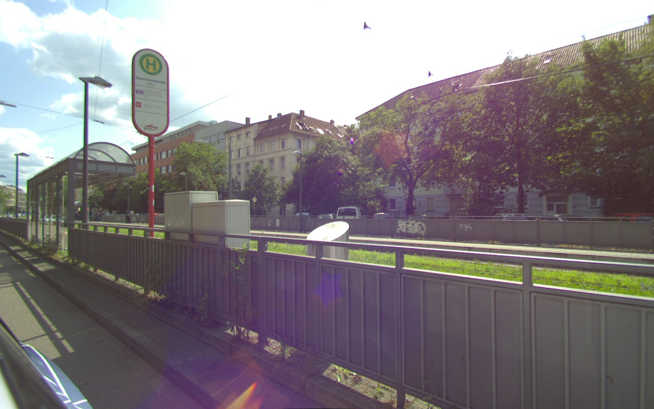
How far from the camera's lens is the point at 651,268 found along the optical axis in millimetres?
7761

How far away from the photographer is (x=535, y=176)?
83.9 ft

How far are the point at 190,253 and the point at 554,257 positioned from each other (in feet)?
37.6

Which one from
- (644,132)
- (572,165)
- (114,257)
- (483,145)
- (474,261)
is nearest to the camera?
(114,257)

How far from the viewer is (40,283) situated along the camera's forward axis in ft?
23.6

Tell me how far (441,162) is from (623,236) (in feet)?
56.7

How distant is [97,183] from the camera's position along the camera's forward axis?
499 inches

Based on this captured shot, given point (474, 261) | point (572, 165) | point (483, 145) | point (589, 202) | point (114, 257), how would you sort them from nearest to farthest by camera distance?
1. point (114, 257)
2. point (474, 261)
3. point (483, 145)
4. point (572, 165)
5. point (589, 202)

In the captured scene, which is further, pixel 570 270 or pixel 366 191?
pixel 366 191

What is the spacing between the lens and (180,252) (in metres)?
12.8

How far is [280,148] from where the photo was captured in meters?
61.1

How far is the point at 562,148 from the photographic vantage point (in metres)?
20.0

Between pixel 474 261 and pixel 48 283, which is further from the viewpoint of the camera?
pixel 474 261

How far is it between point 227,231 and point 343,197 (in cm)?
3075

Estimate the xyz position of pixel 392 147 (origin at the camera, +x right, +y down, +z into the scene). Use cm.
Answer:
(592, -455, 2840)

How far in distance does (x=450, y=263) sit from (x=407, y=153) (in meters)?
20.3

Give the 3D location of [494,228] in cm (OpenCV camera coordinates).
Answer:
(626, 90, 1235)

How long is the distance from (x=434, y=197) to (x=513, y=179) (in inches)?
760

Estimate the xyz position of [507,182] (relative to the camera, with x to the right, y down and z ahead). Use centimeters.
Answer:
(1409, -154, 2579)

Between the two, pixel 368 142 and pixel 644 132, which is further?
pixel 368 142

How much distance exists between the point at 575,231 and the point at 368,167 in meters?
21.8

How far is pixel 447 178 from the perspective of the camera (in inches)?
1194

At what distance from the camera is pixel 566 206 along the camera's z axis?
32065 mm
